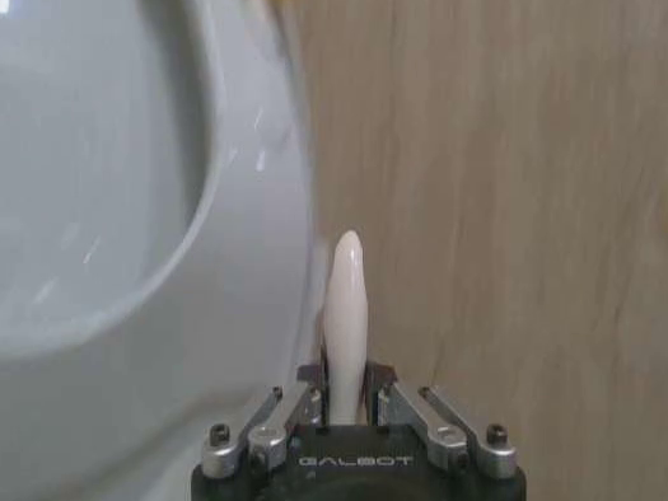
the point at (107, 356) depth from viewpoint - 21 centimetres
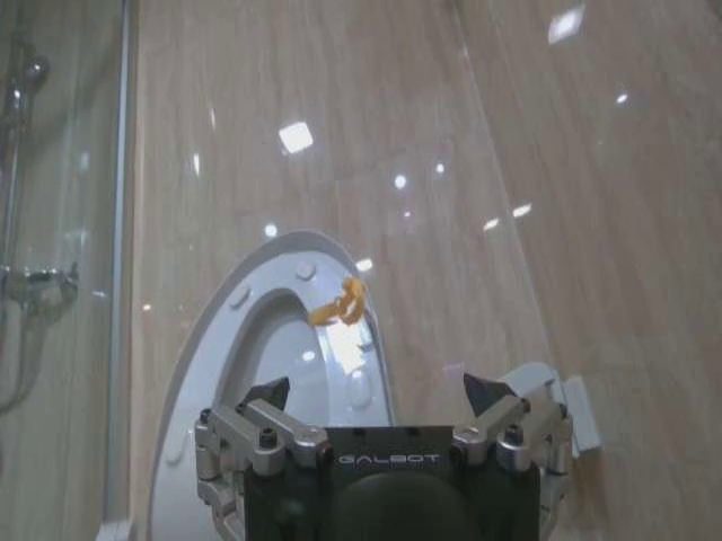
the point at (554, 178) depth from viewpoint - 56 centimetres
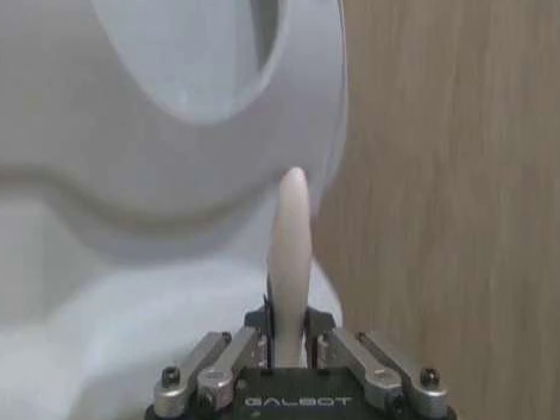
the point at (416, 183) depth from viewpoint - 68 centimetres
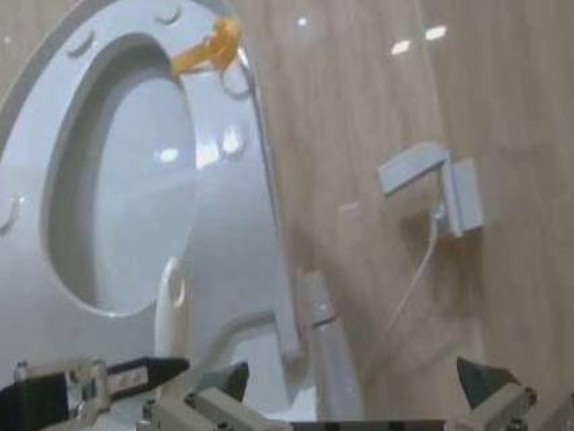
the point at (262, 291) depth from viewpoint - 50 centimetres
